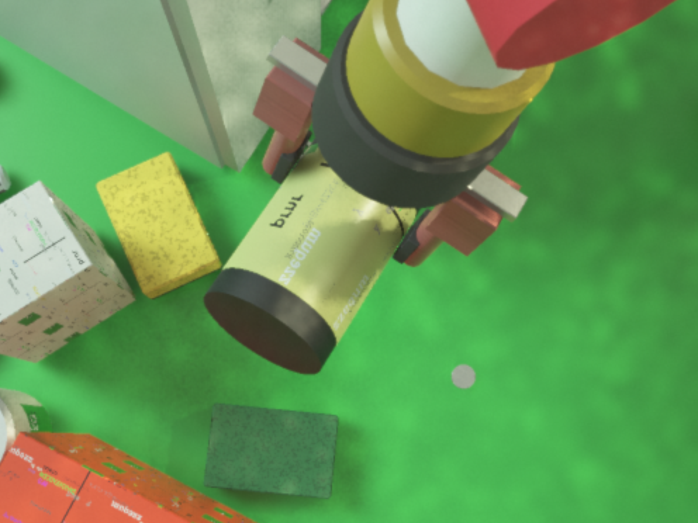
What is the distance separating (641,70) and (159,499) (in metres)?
0.53

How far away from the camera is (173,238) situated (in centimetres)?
79.8

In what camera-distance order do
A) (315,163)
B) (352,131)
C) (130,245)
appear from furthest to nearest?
1. (130,245)
2. (315,163)
3. (352,131)

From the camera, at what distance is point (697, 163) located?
85.6 cm

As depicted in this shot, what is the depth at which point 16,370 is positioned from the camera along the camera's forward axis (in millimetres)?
813

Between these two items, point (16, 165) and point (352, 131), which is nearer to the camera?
point (352, 131)

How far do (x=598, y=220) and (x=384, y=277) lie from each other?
0.595 ft

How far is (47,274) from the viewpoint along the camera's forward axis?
0.66m

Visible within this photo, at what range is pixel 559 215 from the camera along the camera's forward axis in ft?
2.77

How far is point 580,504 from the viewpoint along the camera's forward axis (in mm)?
807

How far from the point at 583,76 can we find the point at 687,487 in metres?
0.34

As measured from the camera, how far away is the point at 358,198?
51.4 cm

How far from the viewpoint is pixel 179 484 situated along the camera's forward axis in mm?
783

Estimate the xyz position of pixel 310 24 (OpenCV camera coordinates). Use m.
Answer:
(-0.029, -0.179, 0.780)

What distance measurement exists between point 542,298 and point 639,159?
144mm

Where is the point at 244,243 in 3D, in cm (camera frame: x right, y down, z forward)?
(-5.2, -0.9, 51.5)

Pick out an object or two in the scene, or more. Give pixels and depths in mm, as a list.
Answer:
- sponge [159,227]: 799 mm
- bottle [306,267]: 496 mm

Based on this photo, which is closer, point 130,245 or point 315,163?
point 315,163
